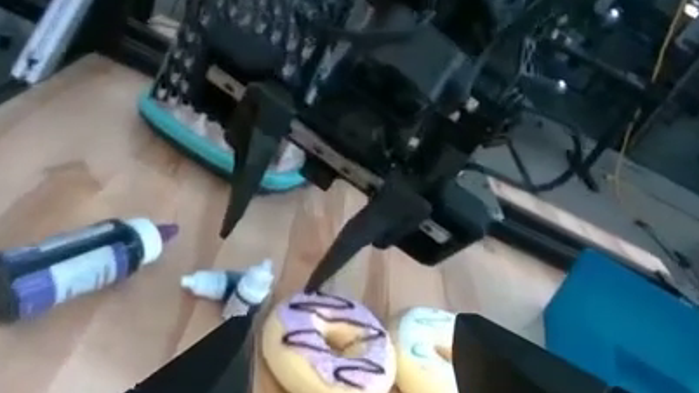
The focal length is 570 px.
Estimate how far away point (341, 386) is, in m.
0.299
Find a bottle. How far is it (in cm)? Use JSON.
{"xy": [32, 277], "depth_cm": 25.9}
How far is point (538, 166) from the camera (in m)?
3.830
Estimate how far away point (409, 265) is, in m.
0.483
